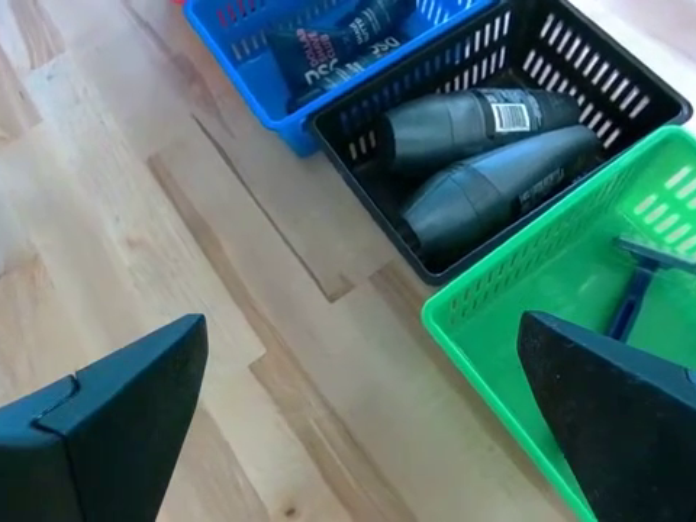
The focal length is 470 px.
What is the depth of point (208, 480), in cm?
24.4
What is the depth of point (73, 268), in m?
0.294
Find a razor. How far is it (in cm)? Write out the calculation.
Location: (645, 283)
Edges: (631, 329), (659, 251)
Size in pixels = √((659 - 631)² + (329 - 251)²) = 83 px
Actual size ≈ 4.1 cm
Distance = focal length · actual size / size in pixels = 470 · 4.1 / 83 = 23.2 cm
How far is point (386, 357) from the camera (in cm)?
25.4
